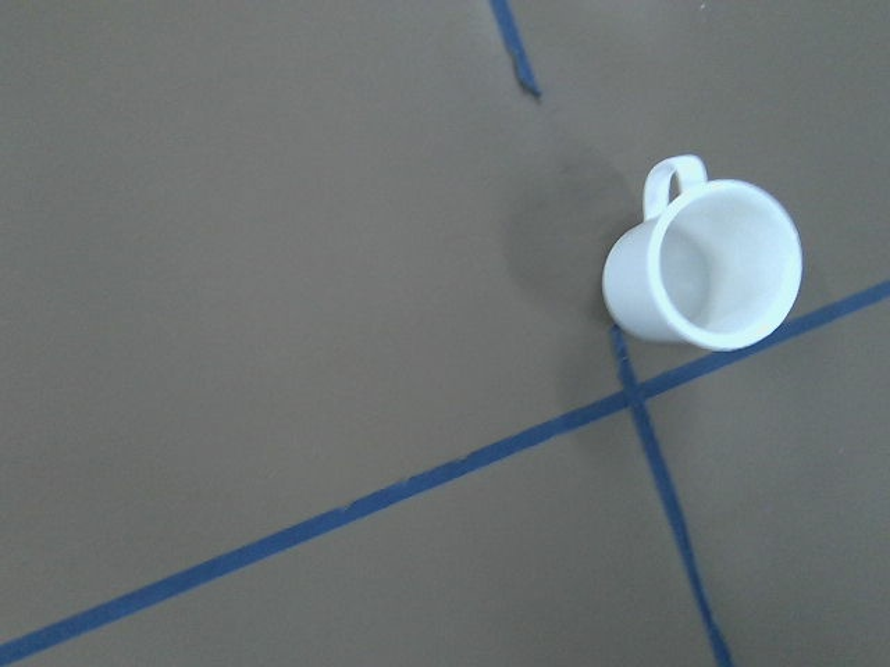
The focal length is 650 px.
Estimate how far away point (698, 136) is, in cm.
36.8
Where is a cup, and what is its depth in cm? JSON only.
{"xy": [705, 271], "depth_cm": 35.3}
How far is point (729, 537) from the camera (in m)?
0.357
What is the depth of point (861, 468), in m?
0.370
